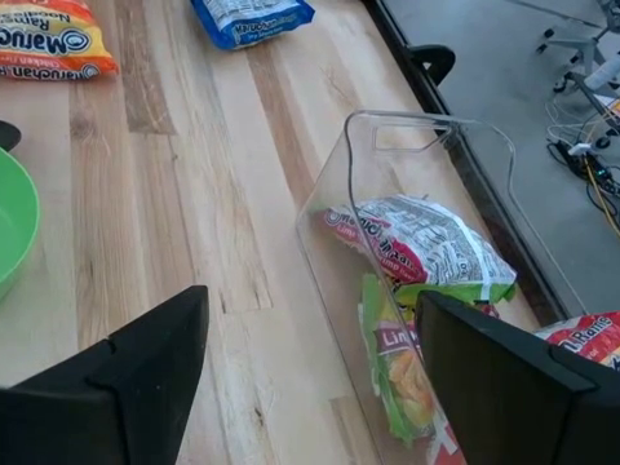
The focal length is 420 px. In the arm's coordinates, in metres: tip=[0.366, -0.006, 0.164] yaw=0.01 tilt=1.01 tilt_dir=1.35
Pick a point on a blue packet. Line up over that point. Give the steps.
Blue packet: at (242, 21)
Going straight down, the gripper lands at: (187, 429)
Error right in the image ≈ 0.000 m
Error up in the image ≈ 0.374 m
Image right, in the arm's axes = (cos(yaw), sin(yaw)) = (cos(0.01), sin(0.01)) = (1.000, 0.010)
Image up, in the arm's axes = (-sin(yaw), cos(yaw)) = (-0.010, 1.000)
Move = error right × image right + error up × image up = 0.000 × (1.000, 0.010) + 0.374 × (-0.010, 1.000) = (-0.004, 0.374) m
New position = tip + move = (0.366, -0.006) + (-0.004, 0.374) = (0.362, 0.368) m
Length of the move = √((-0.004)² + 0.374²) = 0.374 m
Already lined up (within 0.02 m)? 0.374 ≥ 0.02, so no
